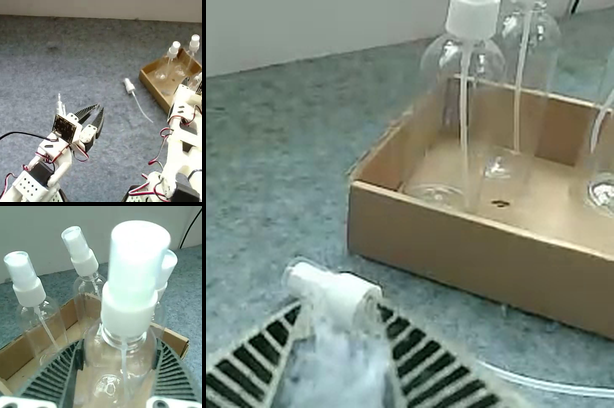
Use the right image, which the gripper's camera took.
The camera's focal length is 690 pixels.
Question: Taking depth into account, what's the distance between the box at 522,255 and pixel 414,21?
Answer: 33.0 cm.

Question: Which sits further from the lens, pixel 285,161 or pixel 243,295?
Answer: Pixel 285,161.

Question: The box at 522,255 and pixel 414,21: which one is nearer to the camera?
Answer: The box at 522,255.

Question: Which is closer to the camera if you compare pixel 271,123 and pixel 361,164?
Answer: Pixel 361,164.

